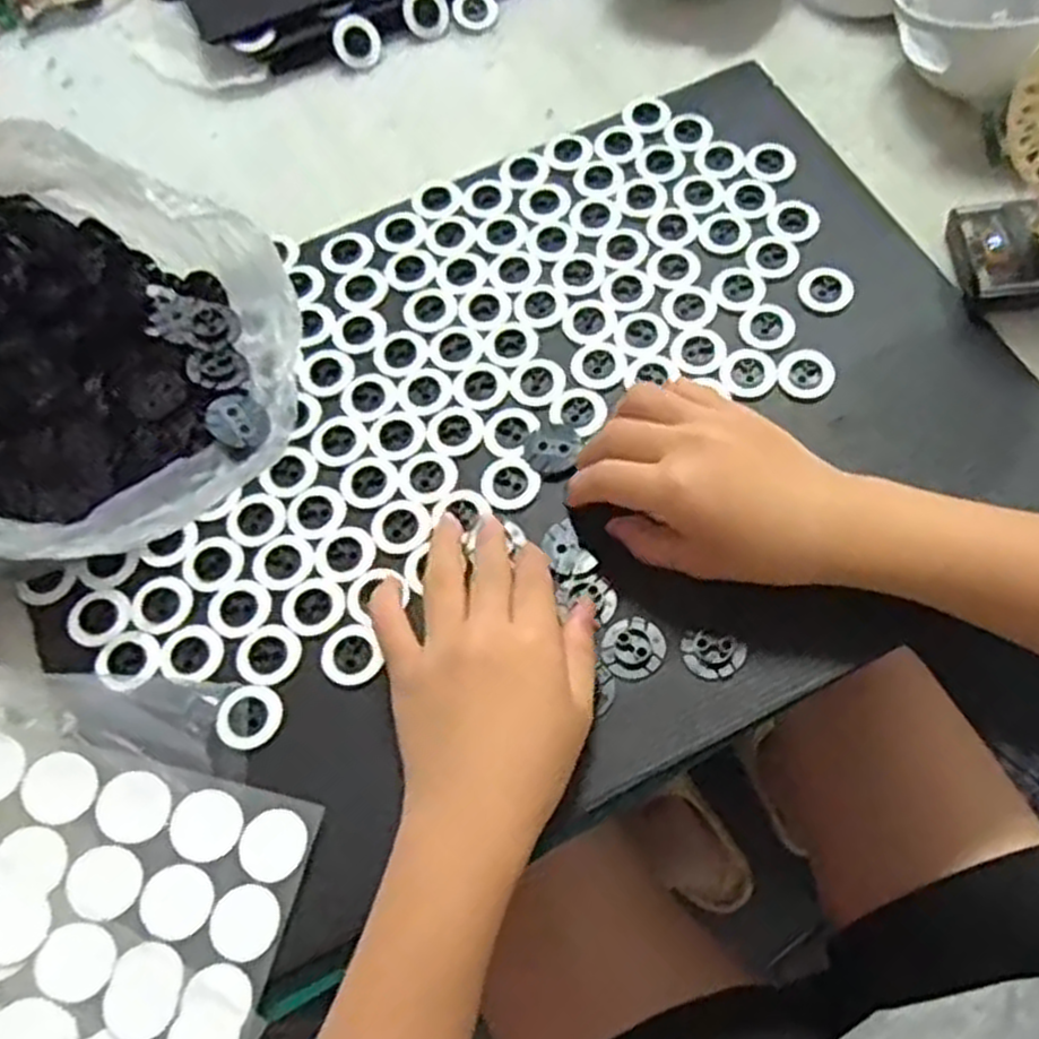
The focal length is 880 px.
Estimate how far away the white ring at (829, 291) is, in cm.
47.1
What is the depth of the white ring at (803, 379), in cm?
45.3
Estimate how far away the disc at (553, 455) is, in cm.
43.3
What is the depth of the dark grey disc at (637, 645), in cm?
39.7
